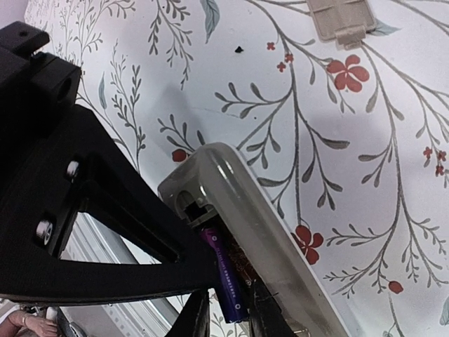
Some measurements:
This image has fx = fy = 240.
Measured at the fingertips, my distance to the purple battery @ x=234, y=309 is 1 centimeter.
